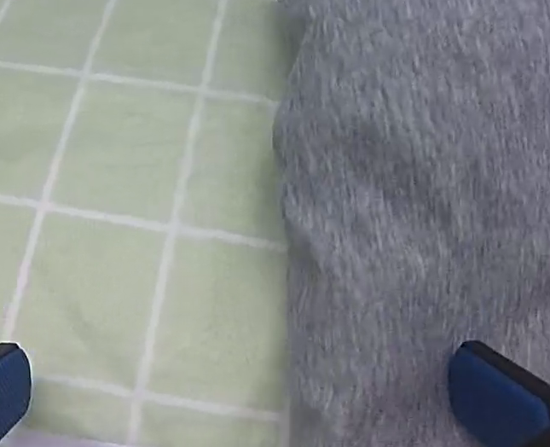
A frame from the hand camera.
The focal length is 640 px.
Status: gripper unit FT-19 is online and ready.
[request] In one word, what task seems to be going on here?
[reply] Folding
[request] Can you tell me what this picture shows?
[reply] A soft grey piece of fabric lies on a pale green cloth with a white grid pattern, with two dark blue gripper tips at the lower edges.
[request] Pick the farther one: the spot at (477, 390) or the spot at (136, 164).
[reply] The spot at (136, 164), by depth.
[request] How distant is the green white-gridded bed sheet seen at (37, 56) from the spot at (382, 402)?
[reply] Around 15.1 centimetres.
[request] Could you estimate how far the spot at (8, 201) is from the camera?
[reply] Approximately 17.4 centimetres.
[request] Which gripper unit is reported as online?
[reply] The unit reported as online is FT-19.
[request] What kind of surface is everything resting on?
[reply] A pale green cloth with white grid lines
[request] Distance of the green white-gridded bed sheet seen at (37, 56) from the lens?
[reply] Its depth is about 19.5 centimetres.
